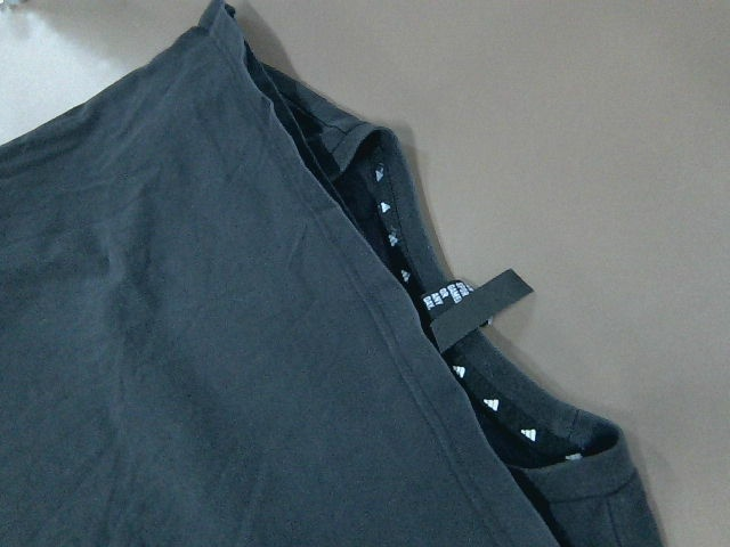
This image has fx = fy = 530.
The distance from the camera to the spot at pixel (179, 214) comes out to 32.5 cm.
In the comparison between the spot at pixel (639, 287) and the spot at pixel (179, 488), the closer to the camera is the spot at pixel (639, 287).
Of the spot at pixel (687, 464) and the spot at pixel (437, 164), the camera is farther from the spot at pixel (437, 164).
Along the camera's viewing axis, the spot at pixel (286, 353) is 27.2 cm out.
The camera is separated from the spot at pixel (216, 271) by 30.4 cm.
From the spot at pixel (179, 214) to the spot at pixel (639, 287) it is 25.6 cm.
